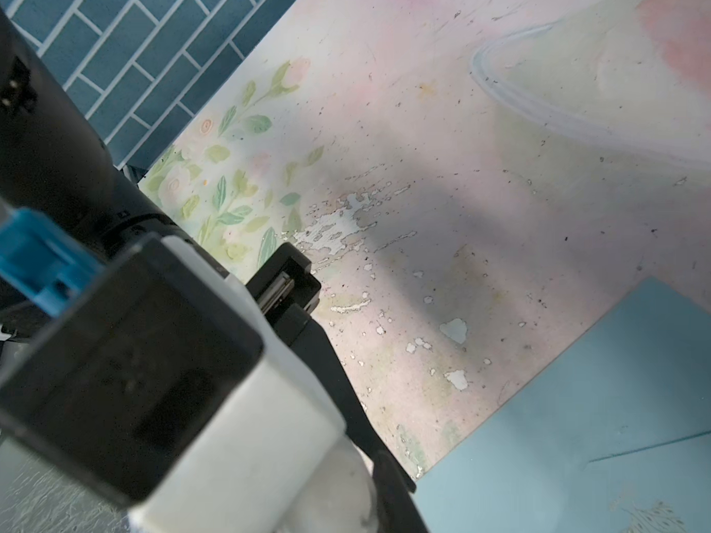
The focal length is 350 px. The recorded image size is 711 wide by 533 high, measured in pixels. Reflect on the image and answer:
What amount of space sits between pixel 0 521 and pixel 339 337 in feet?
1.886

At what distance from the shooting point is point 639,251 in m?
0.261

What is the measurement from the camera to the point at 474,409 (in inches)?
10.55

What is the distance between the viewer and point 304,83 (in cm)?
45.1

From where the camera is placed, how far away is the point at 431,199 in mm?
332

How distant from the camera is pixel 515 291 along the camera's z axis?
0.282 meters

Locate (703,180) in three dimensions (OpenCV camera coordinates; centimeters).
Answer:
(23.1, -5.4, 26.1)

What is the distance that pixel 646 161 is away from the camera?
0.277 metres

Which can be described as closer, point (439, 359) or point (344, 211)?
point (439, 359)

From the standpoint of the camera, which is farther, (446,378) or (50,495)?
(50,495)

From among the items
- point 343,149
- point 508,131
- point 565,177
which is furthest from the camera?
point 343,149

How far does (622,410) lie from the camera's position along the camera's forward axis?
237mm

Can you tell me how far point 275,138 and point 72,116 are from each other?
1.192ft

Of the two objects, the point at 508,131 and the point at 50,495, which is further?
the point at 50,495

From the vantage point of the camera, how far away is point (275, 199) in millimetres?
410

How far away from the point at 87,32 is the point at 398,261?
20.04 inches

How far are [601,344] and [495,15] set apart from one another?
0.305 m

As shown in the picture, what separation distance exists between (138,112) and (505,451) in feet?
2.124

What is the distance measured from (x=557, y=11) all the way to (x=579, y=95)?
0.295ft

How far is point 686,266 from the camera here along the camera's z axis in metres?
0.249

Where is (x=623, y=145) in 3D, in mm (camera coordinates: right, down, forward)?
(199, -85, 286)

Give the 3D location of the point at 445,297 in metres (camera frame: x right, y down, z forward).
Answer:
(0.074, 0.025, 0.301)

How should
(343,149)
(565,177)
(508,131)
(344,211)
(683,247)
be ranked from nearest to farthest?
(683,247) → (565,177) → (508,131) → (344,211) → (343,149)
